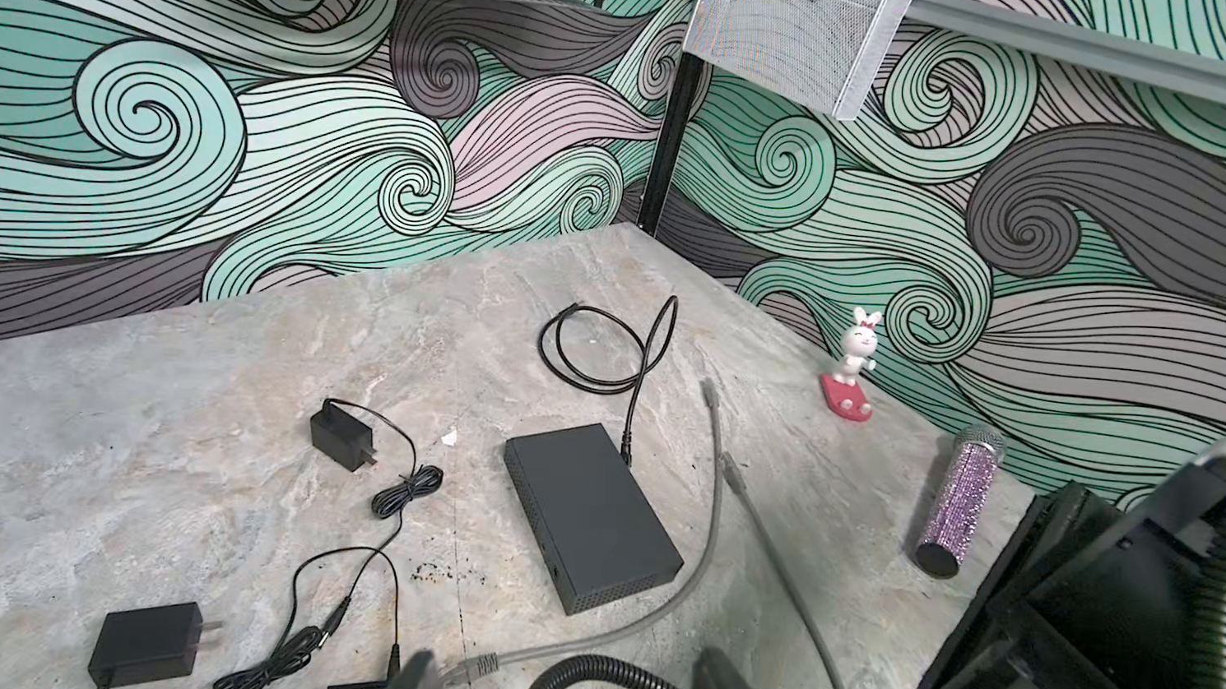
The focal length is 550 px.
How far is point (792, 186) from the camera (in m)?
0.869
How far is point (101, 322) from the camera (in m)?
0.575
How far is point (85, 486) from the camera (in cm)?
43.6
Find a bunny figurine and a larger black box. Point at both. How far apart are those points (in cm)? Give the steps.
Bunny figurine: pixel (842, 392), depth ≈ 71.0 cm
Larger black box: pixel (606, 547), depth ≈ 45.1 cm
Offset across the image ≈ 33.8 cm
Depth offset = 71.0 − 45.1 = 25.9 cm
Total distance = √(offset across the image² + depth offset²) = √(33.8² + 25.9²) = 42.6 cm
